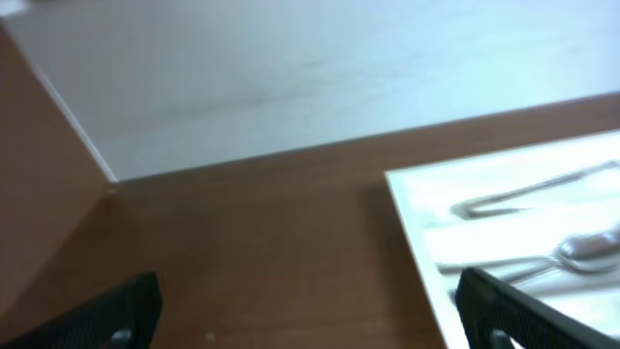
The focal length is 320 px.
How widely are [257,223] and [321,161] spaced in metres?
0.181

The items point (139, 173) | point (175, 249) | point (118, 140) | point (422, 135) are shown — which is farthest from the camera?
point (139, 173)

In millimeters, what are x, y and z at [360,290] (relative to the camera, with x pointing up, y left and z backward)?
(-136, -60, -372)

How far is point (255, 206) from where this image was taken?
54.1 centimetres

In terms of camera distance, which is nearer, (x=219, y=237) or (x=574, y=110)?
(x=219, y=237)

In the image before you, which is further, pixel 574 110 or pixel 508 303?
pixel 574 110

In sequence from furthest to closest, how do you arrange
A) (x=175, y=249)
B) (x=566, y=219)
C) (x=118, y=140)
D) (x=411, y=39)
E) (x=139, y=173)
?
(x=139, y=173), (x=118, y=140), (x=411, y=39), (x=175, y=249), (x=566, y=219)

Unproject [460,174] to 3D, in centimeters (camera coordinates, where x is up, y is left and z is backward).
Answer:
(0.1, -21.0, -43.9)

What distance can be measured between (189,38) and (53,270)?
0.458 metres

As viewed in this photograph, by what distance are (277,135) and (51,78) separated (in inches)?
17.54

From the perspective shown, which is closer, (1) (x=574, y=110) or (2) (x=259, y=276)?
(2) (x=259, y=276)

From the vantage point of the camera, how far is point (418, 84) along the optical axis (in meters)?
0.587

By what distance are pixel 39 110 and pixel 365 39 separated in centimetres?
62.0

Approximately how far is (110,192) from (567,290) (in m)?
0.805

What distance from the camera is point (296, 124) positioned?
63.8 cm

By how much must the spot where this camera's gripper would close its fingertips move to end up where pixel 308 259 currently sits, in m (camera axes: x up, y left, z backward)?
(-0.080, 0.002, -0.331)

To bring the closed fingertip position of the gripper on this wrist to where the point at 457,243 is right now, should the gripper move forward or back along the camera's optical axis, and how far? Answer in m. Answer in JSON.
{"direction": "forward", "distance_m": 0.278}

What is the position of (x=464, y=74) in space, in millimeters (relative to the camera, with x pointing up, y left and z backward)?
(186, -282, -573)

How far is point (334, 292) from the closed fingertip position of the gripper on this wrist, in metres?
0.303

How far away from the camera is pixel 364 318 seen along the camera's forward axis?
1.130 feet

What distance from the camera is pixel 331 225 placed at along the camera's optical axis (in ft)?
1.535

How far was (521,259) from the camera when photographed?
0.356 meters

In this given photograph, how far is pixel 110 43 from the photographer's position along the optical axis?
56.1cm

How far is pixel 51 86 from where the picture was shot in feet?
1.976

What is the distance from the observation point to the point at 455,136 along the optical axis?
22.76 inches

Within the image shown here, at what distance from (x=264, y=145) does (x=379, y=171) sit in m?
0.253

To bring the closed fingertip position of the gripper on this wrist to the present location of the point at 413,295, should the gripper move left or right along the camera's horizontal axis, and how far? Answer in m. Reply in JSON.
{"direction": "right", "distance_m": 0.116}
